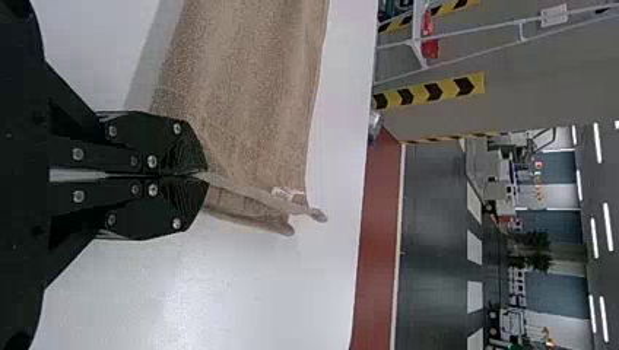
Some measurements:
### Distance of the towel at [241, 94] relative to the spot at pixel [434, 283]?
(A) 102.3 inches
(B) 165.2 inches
B

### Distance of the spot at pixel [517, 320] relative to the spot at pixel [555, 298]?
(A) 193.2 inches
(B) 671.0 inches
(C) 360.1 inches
A

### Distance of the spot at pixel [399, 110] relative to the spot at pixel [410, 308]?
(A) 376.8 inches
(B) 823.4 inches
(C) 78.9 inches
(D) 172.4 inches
C

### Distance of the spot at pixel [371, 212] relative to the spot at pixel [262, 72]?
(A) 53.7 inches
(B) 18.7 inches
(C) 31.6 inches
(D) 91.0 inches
D

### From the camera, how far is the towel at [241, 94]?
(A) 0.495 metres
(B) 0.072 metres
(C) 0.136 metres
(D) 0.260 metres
D

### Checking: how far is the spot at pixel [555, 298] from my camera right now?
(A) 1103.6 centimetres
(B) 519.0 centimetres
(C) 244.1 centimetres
A

